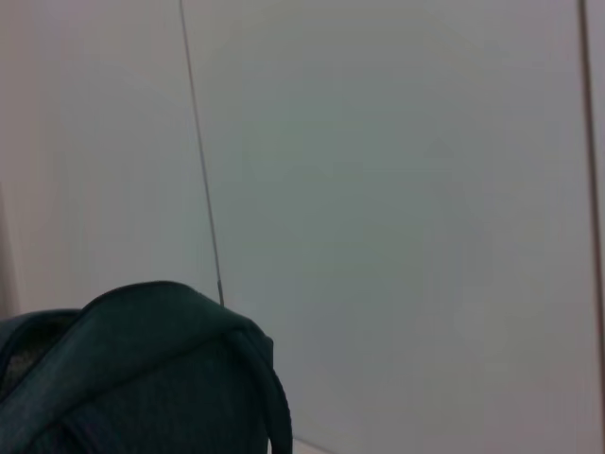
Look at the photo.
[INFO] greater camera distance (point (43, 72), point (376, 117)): point (43, 72)
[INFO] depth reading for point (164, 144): 24.4 inches
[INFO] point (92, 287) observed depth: 31.8 inches
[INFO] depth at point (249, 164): 20.8 inches
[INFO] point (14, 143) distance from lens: 36.6 inches
